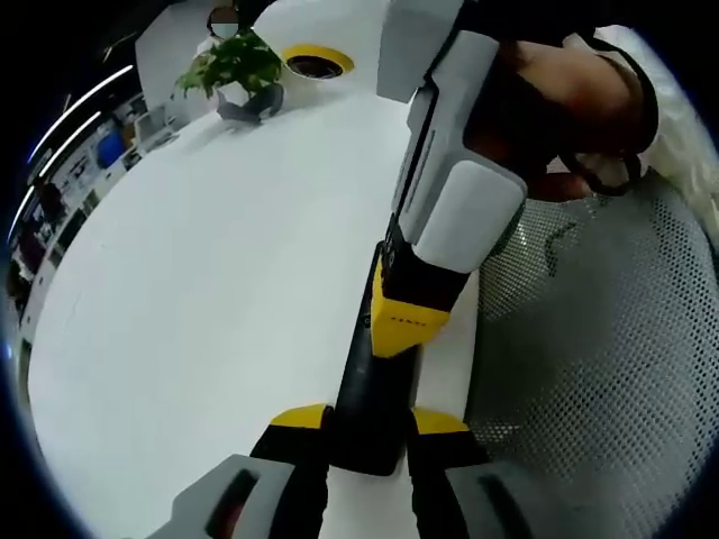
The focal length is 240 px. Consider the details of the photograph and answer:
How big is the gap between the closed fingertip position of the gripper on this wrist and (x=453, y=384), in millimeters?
54

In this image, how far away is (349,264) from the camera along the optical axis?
0.180 metres

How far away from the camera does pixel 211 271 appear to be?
0.179 metres

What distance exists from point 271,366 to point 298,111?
1.844ft

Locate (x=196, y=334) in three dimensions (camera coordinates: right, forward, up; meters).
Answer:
(-0.138, 0.148, -0.035)

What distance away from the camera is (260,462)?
0.054 meters

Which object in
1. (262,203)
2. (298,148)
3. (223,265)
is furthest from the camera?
(298,148)

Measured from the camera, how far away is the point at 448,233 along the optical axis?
56mm

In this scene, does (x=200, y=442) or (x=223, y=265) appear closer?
(x=200, y=442)

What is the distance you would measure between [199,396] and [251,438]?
0.166 feet

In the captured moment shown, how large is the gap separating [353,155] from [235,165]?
186 millimetres

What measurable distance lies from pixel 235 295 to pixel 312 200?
122mm

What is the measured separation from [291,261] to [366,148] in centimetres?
21.0

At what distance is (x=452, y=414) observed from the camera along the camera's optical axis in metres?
0.123

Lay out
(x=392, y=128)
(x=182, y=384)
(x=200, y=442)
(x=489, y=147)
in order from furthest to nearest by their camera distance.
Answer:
1. (x=392, y=128)
2. (x=182, y=384)
3. (x=200, y=442)
4. (x=489, y=147)

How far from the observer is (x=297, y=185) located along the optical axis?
0.789 feet

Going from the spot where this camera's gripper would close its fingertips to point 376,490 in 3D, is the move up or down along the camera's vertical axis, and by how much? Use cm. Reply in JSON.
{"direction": "down", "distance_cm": 6.3}

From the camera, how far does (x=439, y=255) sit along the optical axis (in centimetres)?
6.1

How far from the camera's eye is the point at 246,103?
0.386 metres

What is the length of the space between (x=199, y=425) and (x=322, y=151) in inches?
13.45

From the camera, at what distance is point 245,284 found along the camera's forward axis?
0.563 ft

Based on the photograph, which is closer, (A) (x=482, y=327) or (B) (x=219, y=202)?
(A) (x=482, y=327)

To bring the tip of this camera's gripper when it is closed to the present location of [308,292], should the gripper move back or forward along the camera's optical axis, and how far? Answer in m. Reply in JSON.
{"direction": "forward", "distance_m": 0.043}

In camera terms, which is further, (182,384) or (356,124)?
(356,124)

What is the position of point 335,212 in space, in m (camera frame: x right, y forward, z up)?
(-0.034, 0.213, 0.072)

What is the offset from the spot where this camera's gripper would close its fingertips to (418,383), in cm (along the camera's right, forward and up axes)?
(3.1, 1.0, -0.7)

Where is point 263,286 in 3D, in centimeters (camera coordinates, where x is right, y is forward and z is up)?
(-8.3, 17.0, 0.2)
